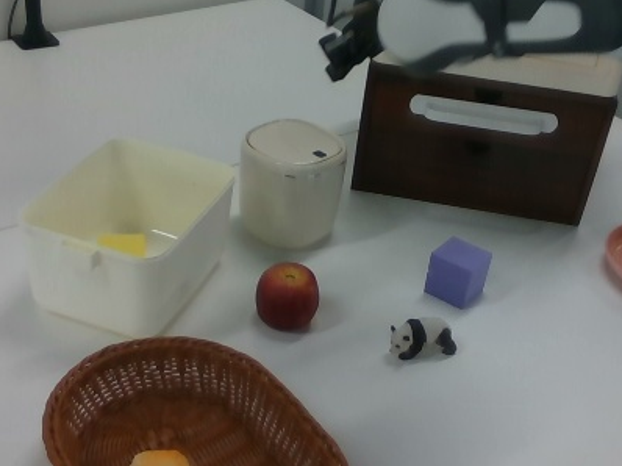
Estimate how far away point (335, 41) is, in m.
1.07
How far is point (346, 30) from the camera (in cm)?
107.4
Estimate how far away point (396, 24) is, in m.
0.86
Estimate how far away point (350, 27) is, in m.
1.07
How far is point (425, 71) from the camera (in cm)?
87.4
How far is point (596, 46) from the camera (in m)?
0.74
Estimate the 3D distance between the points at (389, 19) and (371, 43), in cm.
22.3
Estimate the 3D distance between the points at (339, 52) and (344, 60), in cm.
4.6
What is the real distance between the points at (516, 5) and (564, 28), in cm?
4.7
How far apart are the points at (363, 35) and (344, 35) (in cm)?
2.2
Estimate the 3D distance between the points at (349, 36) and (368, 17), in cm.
4.1
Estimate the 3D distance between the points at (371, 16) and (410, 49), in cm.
19.1
